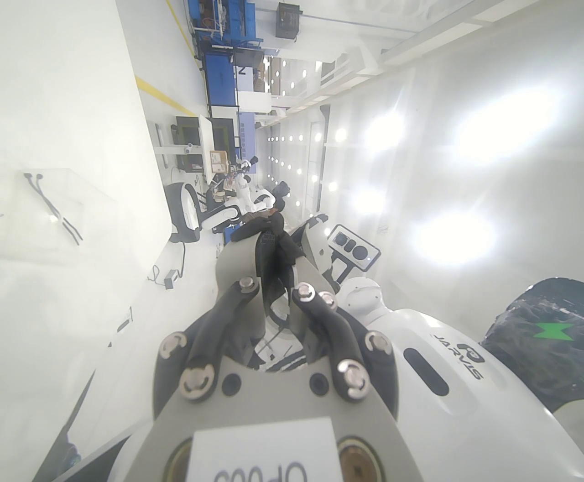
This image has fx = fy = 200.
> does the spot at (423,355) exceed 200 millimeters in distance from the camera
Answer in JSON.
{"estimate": true}
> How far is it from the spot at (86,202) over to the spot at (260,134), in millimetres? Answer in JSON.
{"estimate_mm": 6972}
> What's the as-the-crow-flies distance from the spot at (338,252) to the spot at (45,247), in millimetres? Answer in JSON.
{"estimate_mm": 347}
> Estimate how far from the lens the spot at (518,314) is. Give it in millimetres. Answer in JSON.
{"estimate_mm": 410}
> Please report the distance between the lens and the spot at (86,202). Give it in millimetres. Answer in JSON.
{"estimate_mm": 303}
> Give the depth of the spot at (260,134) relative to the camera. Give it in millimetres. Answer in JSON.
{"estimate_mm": 6448}
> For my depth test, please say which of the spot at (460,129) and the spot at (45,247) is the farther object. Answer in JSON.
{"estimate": "spot at (460,129)"}
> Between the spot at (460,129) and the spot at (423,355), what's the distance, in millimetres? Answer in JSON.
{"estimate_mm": 4205}
